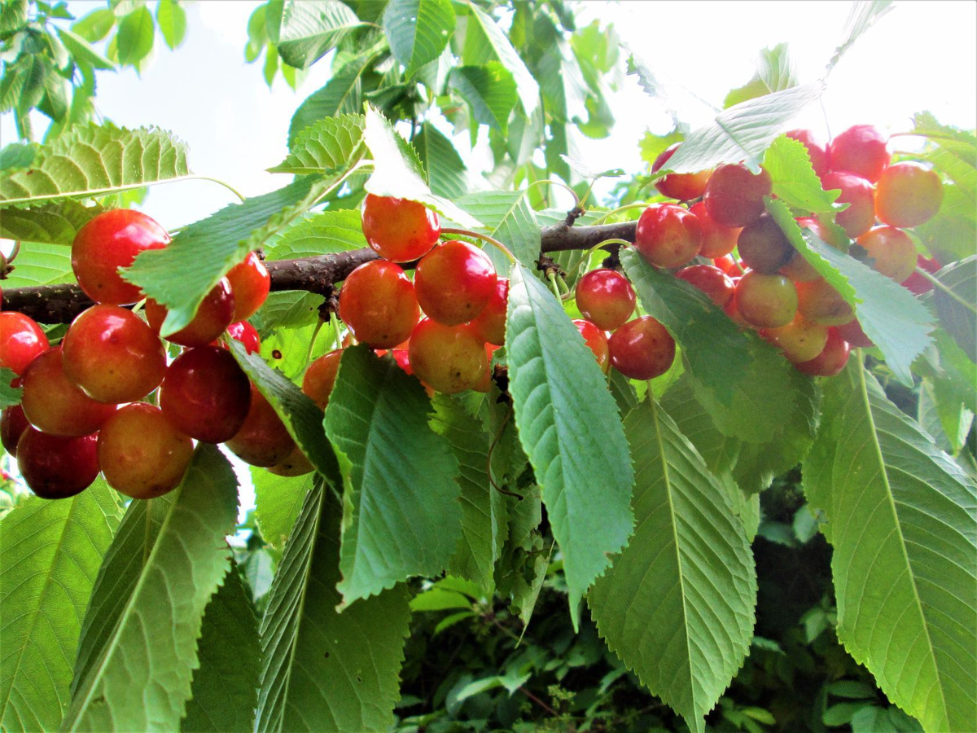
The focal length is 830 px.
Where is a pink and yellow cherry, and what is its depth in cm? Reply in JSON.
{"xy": [112, 355], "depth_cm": 16.3}
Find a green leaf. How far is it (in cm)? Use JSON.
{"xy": [567, 433], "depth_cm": 15.9}
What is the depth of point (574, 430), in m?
0.161
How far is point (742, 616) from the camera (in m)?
0.218
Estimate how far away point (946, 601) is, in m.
0.220
